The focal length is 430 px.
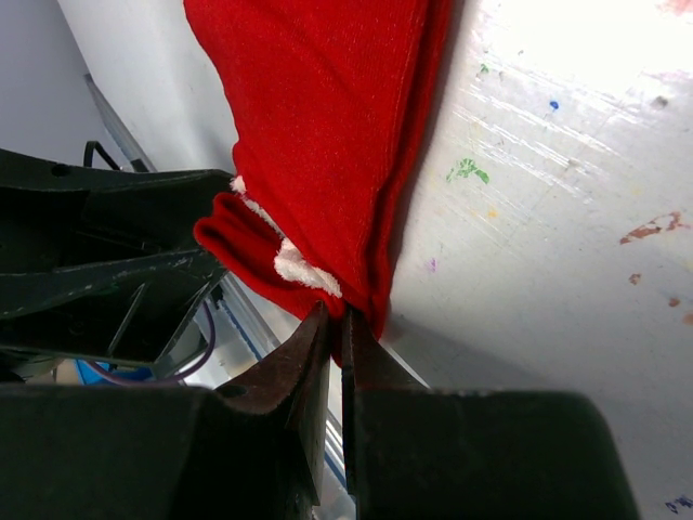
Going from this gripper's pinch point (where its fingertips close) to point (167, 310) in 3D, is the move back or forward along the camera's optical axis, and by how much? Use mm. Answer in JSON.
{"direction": "forward", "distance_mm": 37}

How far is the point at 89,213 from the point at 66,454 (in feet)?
0.644

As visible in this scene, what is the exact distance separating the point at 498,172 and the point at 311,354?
54mm

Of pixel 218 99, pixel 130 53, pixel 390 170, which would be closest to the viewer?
pixel 390 170

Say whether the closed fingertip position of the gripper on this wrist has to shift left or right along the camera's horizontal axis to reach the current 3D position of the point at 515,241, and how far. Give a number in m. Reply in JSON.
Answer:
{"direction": "right", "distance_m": 0.035}

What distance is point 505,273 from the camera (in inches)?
3.32

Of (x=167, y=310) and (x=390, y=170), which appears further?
(x=167, y=310)

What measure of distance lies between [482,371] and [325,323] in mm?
45

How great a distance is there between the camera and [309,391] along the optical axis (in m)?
0.076

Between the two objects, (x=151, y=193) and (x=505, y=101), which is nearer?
(x=505, y=101)

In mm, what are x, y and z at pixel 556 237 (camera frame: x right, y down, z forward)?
(33, -3, 70)

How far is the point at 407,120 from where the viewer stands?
0.077m

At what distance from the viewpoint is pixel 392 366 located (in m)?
0.088

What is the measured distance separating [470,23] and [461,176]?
0.027m

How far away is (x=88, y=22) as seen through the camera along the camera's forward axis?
37.0 centimetres

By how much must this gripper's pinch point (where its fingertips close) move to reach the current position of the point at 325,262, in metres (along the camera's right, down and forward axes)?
(-0.004, -0.017, -0.023)

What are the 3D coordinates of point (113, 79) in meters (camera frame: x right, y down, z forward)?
(-0.231, -0.170, 0.402)

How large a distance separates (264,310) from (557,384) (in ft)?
0.740

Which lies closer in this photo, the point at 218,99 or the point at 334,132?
the point at 334,132

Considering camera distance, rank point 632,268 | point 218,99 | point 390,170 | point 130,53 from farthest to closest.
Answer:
1. point 130,53
2. point 218,99
3. point 390,170
4. point 632,268

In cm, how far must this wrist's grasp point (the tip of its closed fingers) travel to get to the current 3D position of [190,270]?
6.2

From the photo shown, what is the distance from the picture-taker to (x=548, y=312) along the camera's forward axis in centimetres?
7.9

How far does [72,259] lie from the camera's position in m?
0.204

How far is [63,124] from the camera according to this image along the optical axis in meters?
0.604

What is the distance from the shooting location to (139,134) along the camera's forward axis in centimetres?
42.2

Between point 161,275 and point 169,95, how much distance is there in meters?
0.133

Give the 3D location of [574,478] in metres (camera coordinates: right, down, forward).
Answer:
(0.015, 0.016, 0.030)
